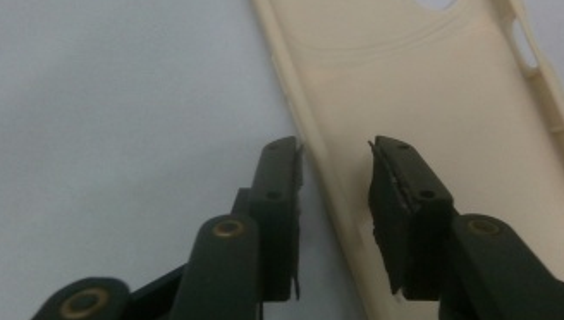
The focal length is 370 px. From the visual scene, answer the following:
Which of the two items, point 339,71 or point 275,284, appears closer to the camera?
point 275,284

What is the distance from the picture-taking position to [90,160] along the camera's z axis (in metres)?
0.108

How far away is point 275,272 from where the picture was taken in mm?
71

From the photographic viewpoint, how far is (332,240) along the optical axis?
0.109m

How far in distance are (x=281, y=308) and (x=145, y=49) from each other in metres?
0.086

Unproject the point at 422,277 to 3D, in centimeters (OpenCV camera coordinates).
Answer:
(2.7, 2.3, 7.2)

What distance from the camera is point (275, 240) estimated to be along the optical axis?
7.0 centimetres

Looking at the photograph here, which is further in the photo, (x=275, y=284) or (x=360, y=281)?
(x=360, y=281)

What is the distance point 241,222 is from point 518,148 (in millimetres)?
98

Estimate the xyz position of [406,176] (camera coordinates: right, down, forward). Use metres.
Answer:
(0.026, 0.003, 0.075)

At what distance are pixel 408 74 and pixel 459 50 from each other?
21 mm

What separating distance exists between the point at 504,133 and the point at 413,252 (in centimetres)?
7.2

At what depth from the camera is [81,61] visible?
0.368ft

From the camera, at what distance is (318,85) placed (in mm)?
115

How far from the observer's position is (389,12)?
0.121m

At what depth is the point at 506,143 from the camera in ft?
0.384

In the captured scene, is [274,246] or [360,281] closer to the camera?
[274,246]

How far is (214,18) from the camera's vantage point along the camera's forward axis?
0.117 metres

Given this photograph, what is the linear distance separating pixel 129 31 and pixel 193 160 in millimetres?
45

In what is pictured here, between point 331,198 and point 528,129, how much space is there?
73 millimetres

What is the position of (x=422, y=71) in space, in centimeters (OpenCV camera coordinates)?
(4.6, -2.9, 11.8)
